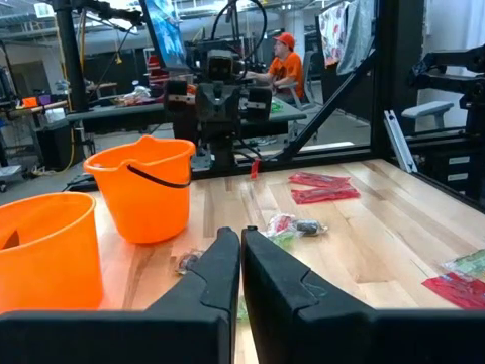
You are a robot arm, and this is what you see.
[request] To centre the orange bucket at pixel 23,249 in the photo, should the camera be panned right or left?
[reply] Left.
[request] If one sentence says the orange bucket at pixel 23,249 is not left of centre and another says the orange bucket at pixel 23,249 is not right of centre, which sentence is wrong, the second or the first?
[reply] The first.
